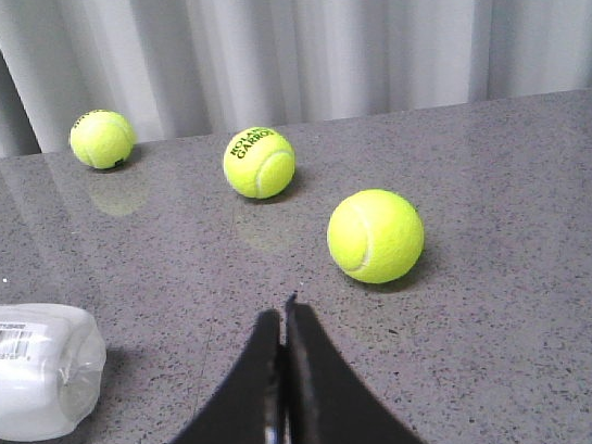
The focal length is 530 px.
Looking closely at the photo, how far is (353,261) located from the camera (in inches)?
14.52

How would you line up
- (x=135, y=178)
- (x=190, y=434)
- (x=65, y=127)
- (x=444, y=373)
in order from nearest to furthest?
(x=190, y=434), (x=444, y=373), (x=135, y=178), (x=65, y=127)

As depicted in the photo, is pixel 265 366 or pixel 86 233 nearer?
pixel 265 366

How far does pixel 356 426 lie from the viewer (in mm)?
72

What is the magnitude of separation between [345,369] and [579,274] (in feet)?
1.141

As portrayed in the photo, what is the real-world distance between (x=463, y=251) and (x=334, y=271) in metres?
0.099

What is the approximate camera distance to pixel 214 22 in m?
0.616

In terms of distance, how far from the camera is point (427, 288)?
1.265 feet

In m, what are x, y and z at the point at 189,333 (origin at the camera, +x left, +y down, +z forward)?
(0.074, 0.078, 0.375)

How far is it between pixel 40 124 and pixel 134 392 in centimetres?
46.4

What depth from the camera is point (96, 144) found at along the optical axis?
57.5cm

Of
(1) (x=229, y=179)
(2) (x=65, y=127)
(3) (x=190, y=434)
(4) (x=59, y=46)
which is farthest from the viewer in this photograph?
(2) (x=65, y=127)

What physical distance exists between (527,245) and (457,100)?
30.3 cm

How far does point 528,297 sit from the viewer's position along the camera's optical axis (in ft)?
1.204

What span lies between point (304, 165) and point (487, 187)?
0.181 metres

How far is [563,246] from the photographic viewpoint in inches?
16.02

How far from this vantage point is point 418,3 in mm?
612

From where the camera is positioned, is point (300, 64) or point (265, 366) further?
point (300, 64)

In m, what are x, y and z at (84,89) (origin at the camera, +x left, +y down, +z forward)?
(0.271, -0.169, 0.672)

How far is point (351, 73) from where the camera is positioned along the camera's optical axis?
641 mm

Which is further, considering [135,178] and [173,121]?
[173,121]

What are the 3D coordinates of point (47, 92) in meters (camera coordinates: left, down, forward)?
(0.309, -0.161, 0.653)

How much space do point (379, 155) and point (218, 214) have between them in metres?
0.182
